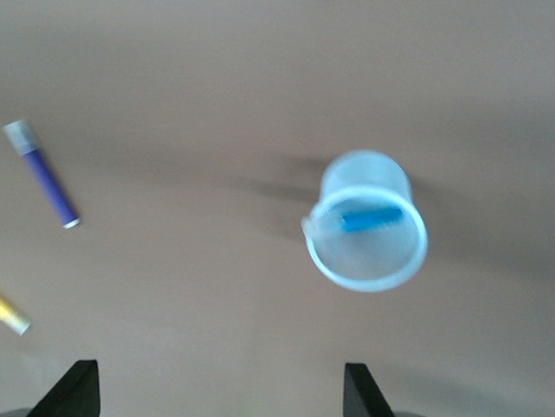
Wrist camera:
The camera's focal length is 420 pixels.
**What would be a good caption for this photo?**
A light blue cup with a marker in it, with two other markers lying nearby.

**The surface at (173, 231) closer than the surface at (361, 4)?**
no

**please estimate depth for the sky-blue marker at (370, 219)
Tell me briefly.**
It's 40.4 centimeters away.

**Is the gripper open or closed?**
The gripper is open, with its two dark fingers spread apart.

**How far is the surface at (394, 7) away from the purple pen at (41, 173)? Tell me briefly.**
The distance is about 40.1 centimeters.

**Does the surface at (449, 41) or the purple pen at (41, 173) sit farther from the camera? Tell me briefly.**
It's the purple pen at (41, 173).

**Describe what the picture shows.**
From a gripper's viewpoint, a plain greyish-brown surface holds a light blue cup with a blue marker in its mouth, a purple marker to the left, and part of a yellow one at the left edge.

